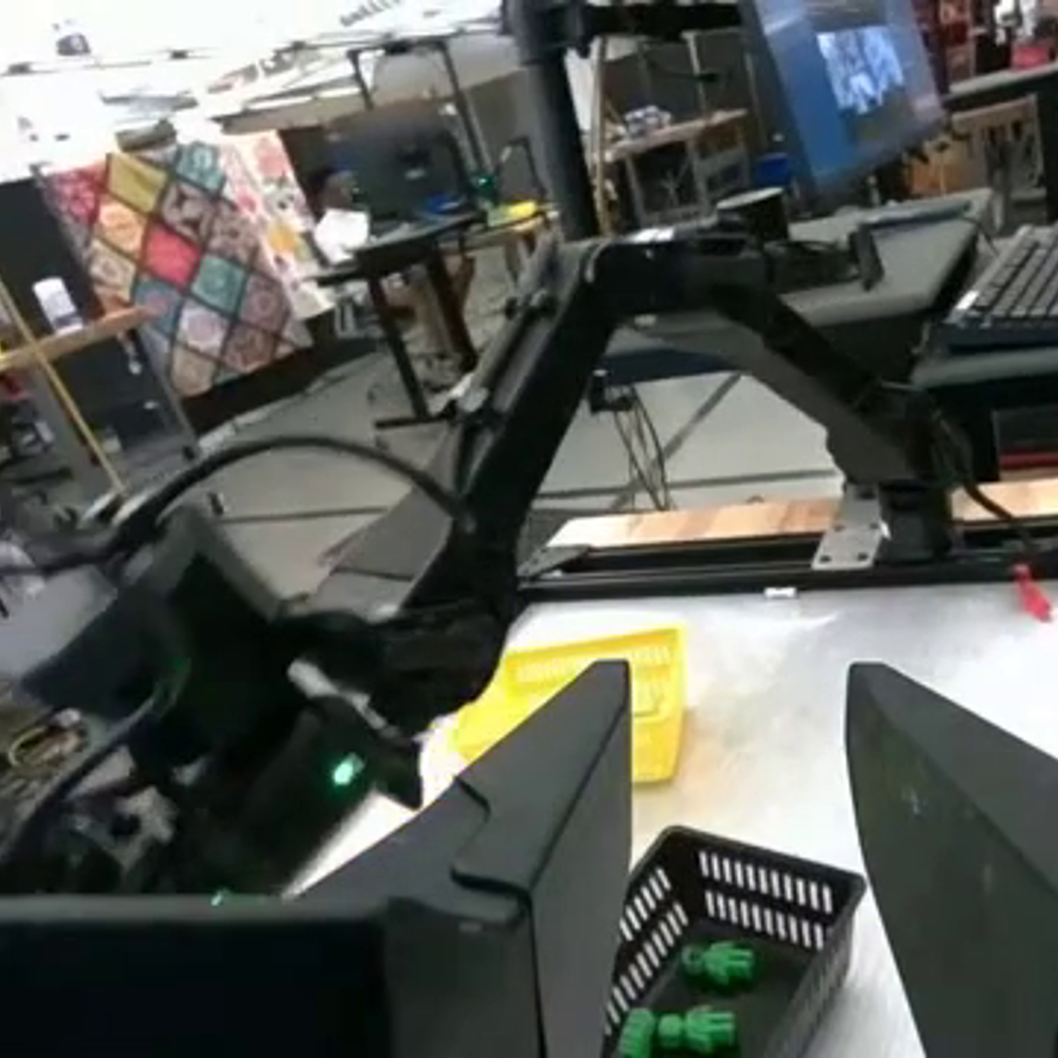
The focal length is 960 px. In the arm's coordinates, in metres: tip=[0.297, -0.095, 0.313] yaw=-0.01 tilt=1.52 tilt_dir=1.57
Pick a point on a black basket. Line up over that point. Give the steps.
Black basket: at (715, 891)
Spot straight below the gripper: below the image
Gap right in the image ≈ -0.037 m
Gap up in the image ≈ 0.284 m
Image right, in the arm's axes = (cos(yaw), sin(yaw)) = (cos(-0.01), sin(-0.01)) = (1.000, -0.010)
Image up, in the arm's axes = (-sin(yaw), cos(yaw)) = (0.010, 1.000)
Move = gap right · image right + gap up · image up = -0.037 · (1.000, -0.010) + 0.284 · (0.010, 1.000) = (-0.034, 0.284) m
Target = tip + move = (0.297, -0.095) + (-0.034, 0.284) = (0.263, 0.189) m
Length of the move = √((-0.034)² + 0.284²) = 0.286 m
Lined up already (within 0.02 m)? 0.286 ≥ 0.02, so no
